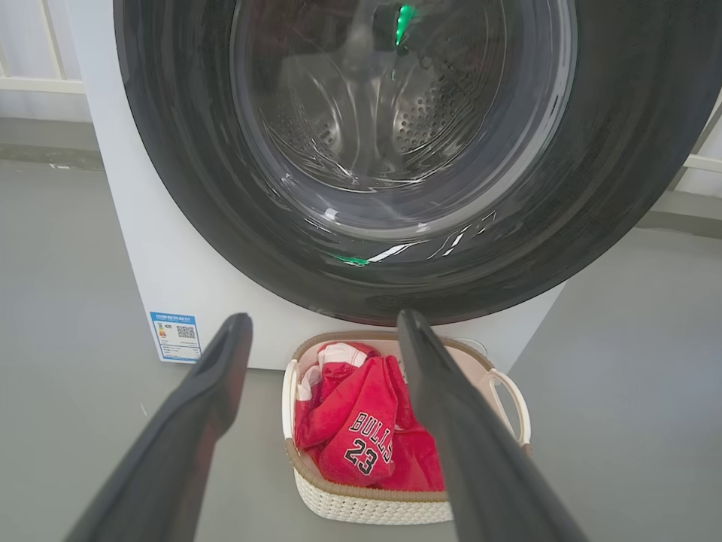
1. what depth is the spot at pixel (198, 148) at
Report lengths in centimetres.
35.5
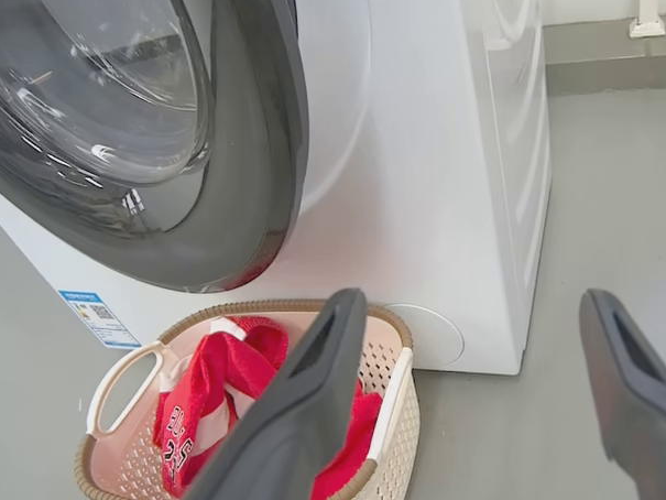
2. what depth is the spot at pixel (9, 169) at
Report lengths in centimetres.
59.4
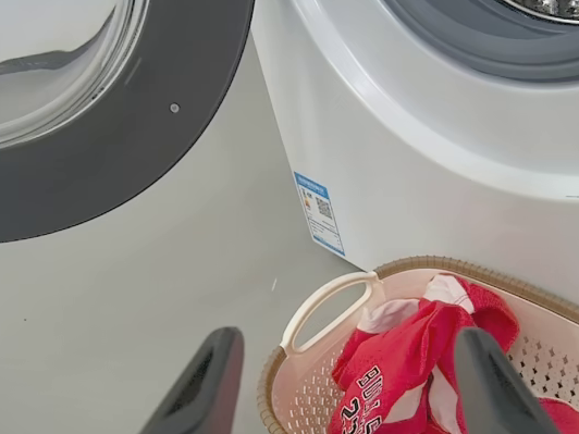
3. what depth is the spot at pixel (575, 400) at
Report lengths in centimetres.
40.7
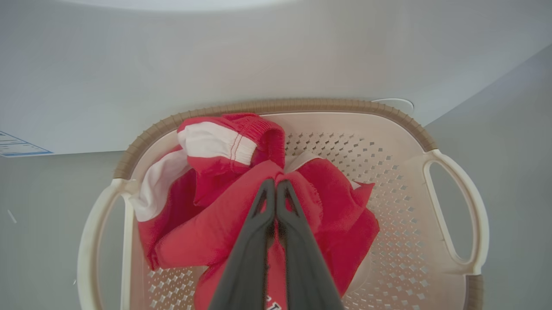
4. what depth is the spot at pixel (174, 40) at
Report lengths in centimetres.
13.2
